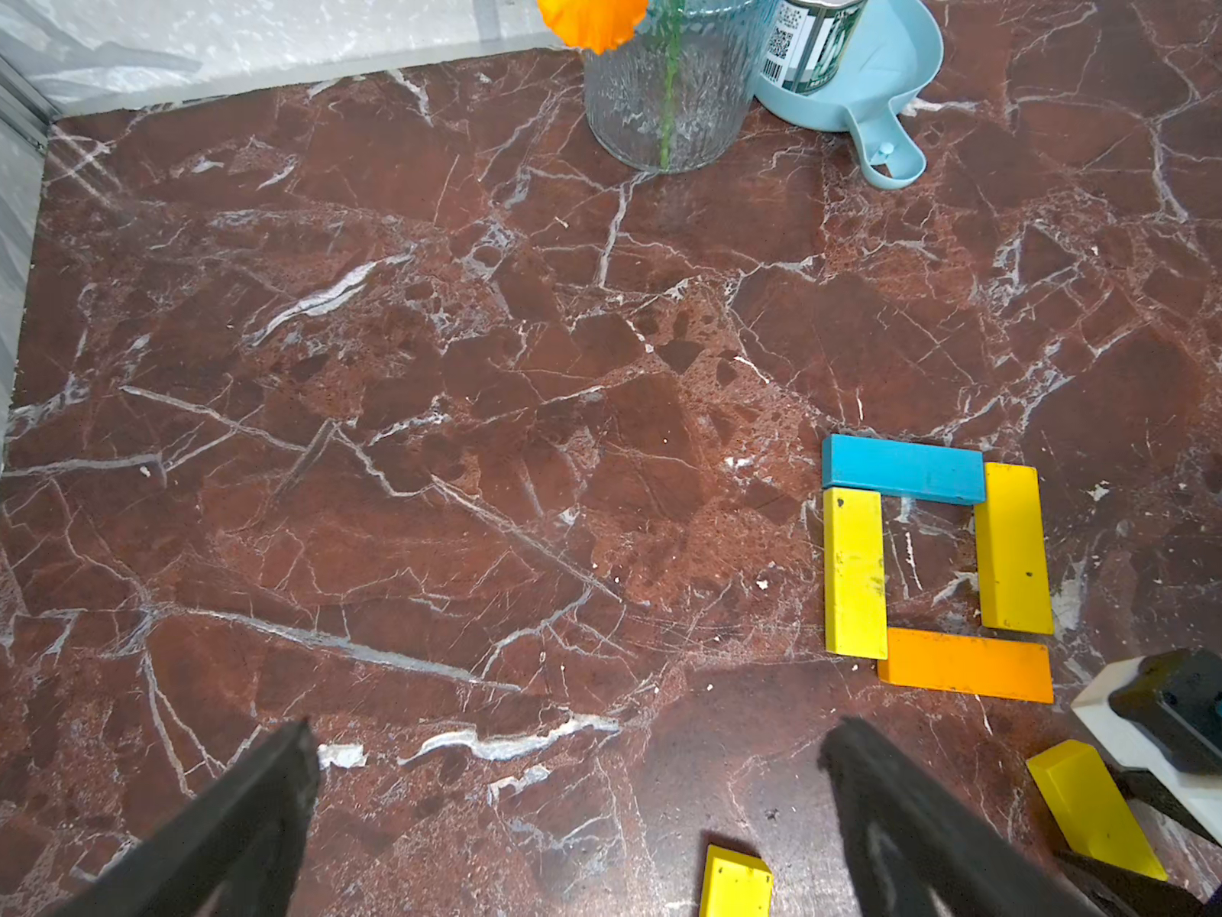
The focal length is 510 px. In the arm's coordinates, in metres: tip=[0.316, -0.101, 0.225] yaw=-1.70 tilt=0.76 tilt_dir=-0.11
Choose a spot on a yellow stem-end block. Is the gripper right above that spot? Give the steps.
Yellow stem-end block: pixel (735, 880)
Where the gripper would land: (578, 661)
Error right in the image ≈ 0.079 m
Error up in the image ≈ -0.096 m
Image right, in the arm's axes = (cos(yaw), sin(yaw)) = (cos(-1.70), sin(-1.70)) = (-0.129, -0.992)
Image up, in the arm's axes = (-sin(yaw), cos(yaw)) = (0.992, -0.129)
Move = error right · image right + error up · image up = 0.079 · (-0.129, -0.992) + (-0.096) · (0.992, -0.129) = (-0.105, -0.066) m
Goal = tip + move = (0.316, -0.101) + (-0.105, -0.066) = (0.211, -0.167) m
Distance to move = √((-0.105)² + (-0.066)²) = 0.124 m
Lined up (within 0.02 m)? 0.124 ≥ 0.02, so no
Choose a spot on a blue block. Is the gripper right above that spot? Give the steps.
Blue block: pixel (898, 469)
Where the gripper would land: (578, 661)
Error right in the image ≈ 0.194 m
Error up in the image ≈ 0.104 m
Image right, in the arm's axes = (cos(yaw), sin(yaw)) = (cos(-1.70), sin(-1.70)) = (-0.129, -0.992)
Image up, in the arm's axes = (-sin(yaw), cos(yaw)) = (0.992, -0.129)
Move = error right · image right + error up · image up = 0.194 · (-0.129, -0.992) + 0.104 · (0.992, -0.129) = (0.078, -0.206) m
Goal = tip + move = (0.316, -0.101) + (0.078, -0.206) = (0.394, -0.307) m
Distance to move = √(0.078² + (-0.206)²) = 0.220 m
Lined up (within 0.02 m)? 0.220 ≥ 0.02, so no
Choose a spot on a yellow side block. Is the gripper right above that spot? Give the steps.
Yellow side block: pixel (1010, 517)
Where the gripper would land: (578, 661)
Error right in the image ≈ 0.255 m
Error up in the image ≈ 0.077 m
Image right, in the arm's axes = (cos(yaw), sin(yaw)) = (cos(-1.70), sin(-1.70)) = (-0.129, -0.992)
Image up, in the arm's axes = (-sin(yaw), cos(yaw)) = (0.992, -0.129)
Move = error right · image right + error up · image up = 0.255 · (-0.129, -0.992) + 0.077 · (0.992, -0.129) = (0.043, -0.263) m
Goal = tip + move = (0.316, -0.101) + (0.043, -0.263) = (0.359, -0.364) m
Distance to move = √(0.043² + (-0.263)²) = 0.266 m
Lined up (within 0.02 m)? 0.266 ≥ 0.02, so no
